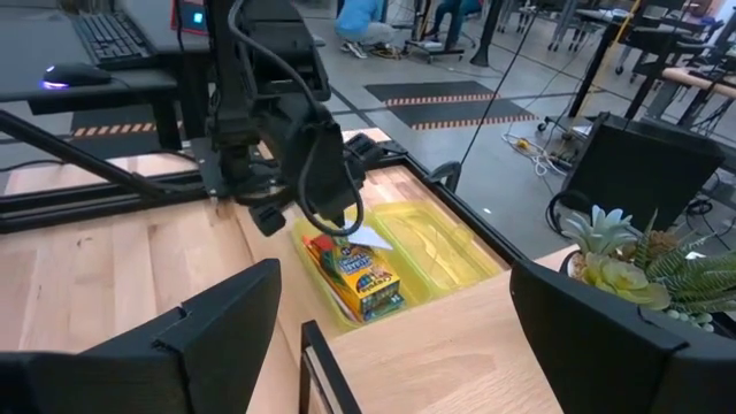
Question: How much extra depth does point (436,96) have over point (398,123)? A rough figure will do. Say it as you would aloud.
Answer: Sixty-six centimetres

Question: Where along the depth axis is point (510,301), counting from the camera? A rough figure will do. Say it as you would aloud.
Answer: Thirty-seven centimetres

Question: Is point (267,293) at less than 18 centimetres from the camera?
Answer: Yes

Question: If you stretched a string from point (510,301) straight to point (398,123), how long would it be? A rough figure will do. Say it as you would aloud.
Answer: Two hundred ninety-one centimetres

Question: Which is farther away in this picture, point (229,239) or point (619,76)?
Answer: Point (619,76)

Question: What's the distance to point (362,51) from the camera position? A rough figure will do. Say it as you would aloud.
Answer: Four hundred seventy-eight centimetres

